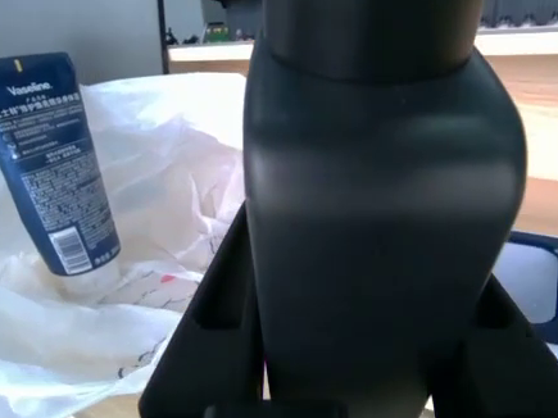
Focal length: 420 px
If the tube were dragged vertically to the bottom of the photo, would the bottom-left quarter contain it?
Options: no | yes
yes
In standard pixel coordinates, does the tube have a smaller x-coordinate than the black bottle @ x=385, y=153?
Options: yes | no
yes
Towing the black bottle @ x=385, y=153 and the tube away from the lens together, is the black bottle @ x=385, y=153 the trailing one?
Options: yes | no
yes
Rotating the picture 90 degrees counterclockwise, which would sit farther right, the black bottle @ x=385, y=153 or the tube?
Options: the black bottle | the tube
the black bottle
